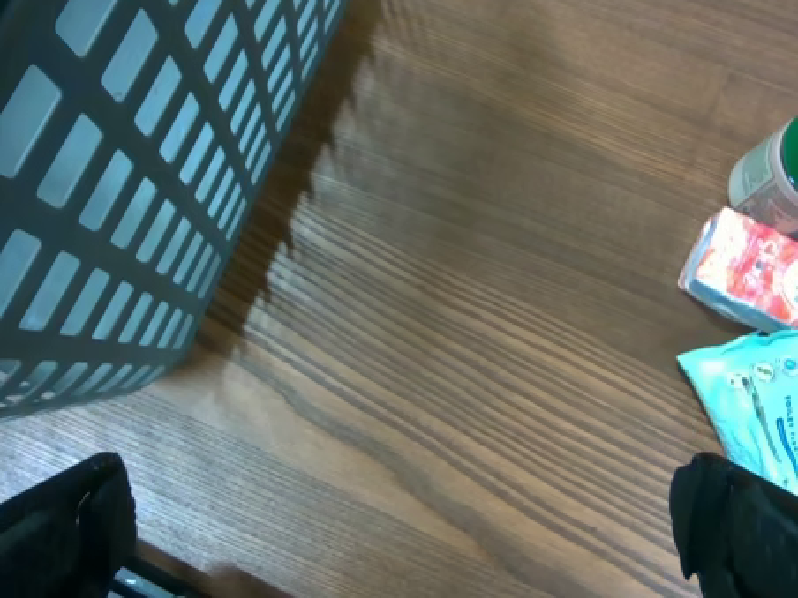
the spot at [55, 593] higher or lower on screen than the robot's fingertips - Lower.
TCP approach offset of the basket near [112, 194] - 0.111 m.
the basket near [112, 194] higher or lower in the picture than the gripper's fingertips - Higher.
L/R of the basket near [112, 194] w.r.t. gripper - Left.
